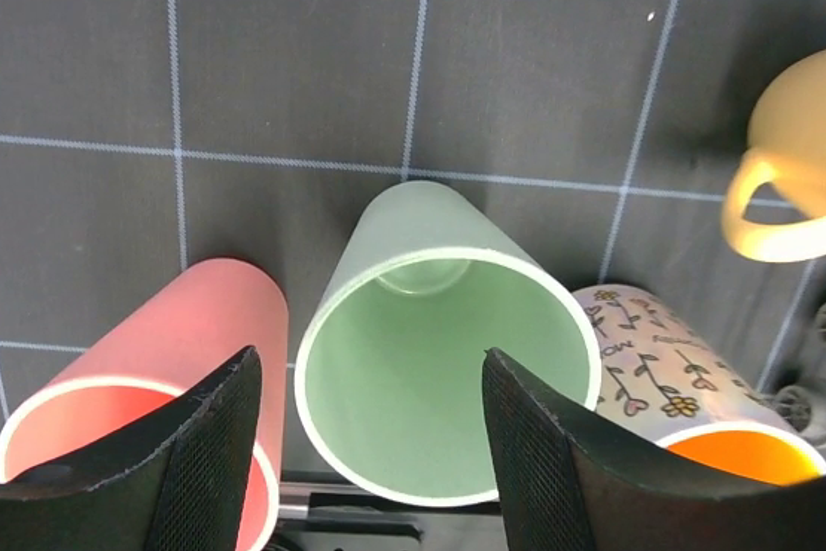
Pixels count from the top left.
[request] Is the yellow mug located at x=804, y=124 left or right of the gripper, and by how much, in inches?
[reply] right: 6.4 inches
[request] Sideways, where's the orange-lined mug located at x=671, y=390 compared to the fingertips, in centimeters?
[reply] right: 10.4 centimeters
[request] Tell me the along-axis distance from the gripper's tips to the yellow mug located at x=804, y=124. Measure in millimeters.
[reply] about 103 millimeters
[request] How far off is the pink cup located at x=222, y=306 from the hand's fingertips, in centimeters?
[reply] about 10.2 centimeters
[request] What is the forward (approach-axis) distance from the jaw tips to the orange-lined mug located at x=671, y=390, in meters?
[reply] about 0.020 meters
